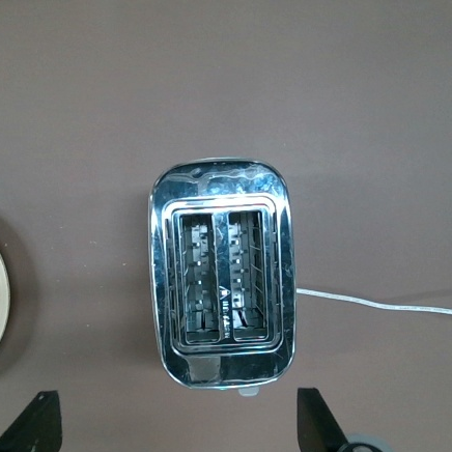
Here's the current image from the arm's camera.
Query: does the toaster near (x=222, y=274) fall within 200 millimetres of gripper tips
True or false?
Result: false
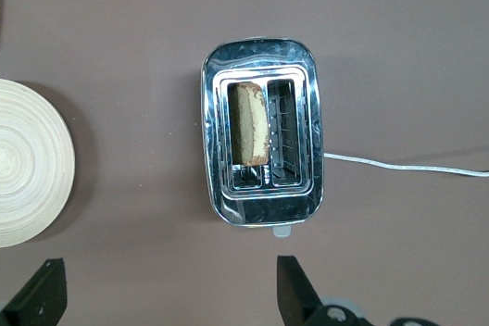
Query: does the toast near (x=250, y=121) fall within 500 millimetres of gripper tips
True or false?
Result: true
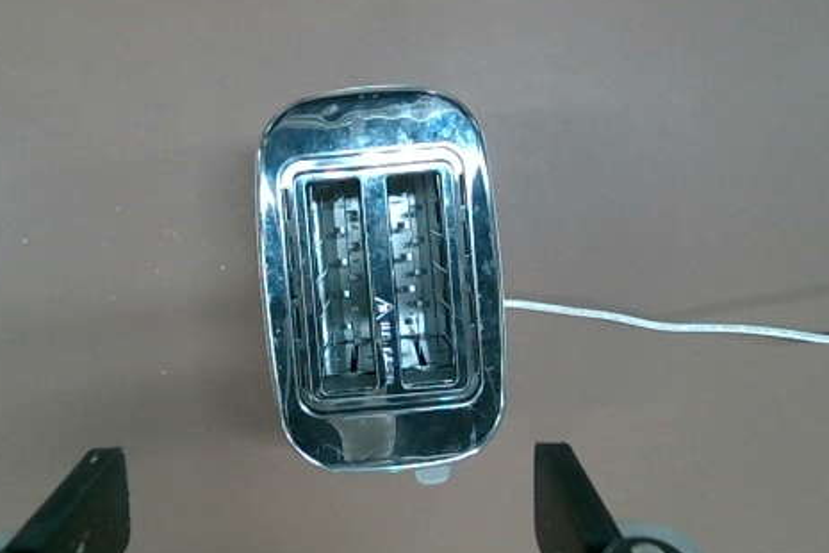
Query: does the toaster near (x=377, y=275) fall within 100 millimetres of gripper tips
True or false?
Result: false
